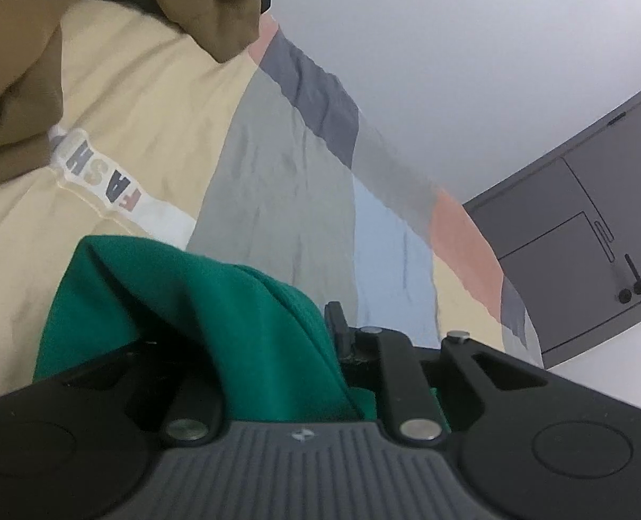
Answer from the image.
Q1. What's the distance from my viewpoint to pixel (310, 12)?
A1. Approx. 1.24 metres.

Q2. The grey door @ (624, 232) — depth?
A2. Approx. 1.18 metres.

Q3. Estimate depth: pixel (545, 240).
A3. Approx. 1.44 metres.

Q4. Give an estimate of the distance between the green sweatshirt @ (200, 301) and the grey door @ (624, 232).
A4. Approx. 1.62 metres.

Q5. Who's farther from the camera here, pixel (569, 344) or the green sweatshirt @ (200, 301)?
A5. Pixel (569, 344).

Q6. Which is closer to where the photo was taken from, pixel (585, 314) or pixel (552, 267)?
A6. Pixel (585, 314).

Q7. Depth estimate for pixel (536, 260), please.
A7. Approx. 1.43 metres.

